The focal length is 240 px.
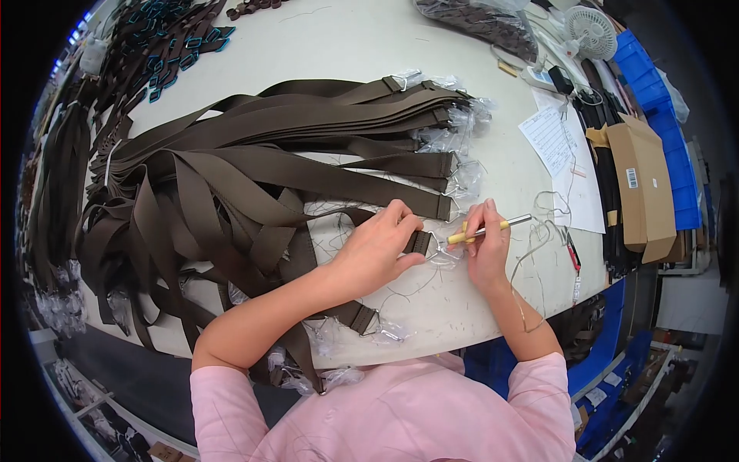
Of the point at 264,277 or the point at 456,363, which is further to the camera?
the point at 456,363

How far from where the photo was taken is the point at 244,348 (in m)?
0.236

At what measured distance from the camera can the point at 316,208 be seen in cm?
33.7

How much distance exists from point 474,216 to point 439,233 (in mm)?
71

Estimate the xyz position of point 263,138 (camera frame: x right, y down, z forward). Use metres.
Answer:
(-0.167, -0.138, 0.300)

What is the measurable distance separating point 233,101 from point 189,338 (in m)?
0.412

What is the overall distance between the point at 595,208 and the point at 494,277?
0.459 meters

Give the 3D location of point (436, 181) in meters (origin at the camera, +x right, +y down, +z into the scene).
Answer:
(0.093, -0.078, 0.356)

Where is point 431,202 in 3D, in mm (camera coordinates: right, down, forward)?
(83, -45, 353)

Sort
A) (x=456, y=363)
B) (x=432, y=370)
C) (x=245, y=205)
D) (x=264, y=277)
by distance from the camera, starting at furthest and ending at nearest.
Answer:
(x=456, y=363), (x=432, y=370), (x=264, y=277), (x=245, y=205)

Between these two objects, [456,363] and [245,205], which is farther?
[456,363]

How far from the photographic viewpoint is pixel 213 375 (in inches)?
7.42

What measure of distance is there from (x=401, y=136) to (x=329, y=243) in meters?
0.201

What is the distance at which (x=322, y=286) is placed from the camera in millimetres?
242

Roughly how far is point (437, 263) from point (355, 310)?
13.9 cm

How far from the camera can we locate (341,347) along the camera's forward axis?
314 millimetres

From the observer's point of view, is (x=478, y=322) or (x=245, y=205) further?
(x=478, y=322)

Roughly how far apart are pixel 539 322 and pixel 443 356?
0.214 m

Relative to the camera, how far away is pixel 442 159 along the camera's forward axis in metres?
0.335

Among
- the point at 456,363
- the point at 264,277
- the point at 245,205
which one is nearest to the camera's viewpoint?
the point at 245,205

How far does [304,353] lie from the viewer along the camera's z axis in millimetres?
292

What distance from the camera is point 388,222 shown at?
11.09 inches

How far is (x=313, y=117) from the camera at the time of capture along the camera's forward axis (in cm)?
32.3
